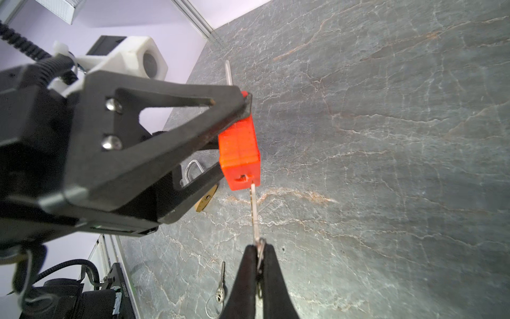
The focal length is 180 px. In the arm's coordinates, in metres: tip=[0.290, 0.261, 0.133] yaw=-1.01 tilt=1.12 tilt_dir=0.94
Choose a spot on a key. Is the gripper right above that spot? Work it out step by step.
Key: pixel (220, 293)
Going straight down, the gripper lands at: (330, 259)
Error right in the picture ~ -0.151 m
Error up in the picture ~ -0.034 m
Picture right, in the arm's axes = (cos(yaw), sin(yaw)) = (cos(-1.01), sin(-1.01)) = (0.532, -0.847)
Picture up, in the arm's axes = (-sin(yaw), cos(yaw)) = (0.847, 0.532)
Move = error right * picture right + error up * picture up = -0.151 * (0.532, -0.847) + (-0.034) * (0.847, 0.532) = (-0.109, 0.110) m
Goal = tip + move = (0.290, 0.261) + (-0.109, 0.110) = (0.181, 0.371) m
Length of the move = sqrt((-0.109)**2 + 0.110**2) = 0.155 m
Lined up (within 0.02 m)? 0.155 >= 0.02, so no
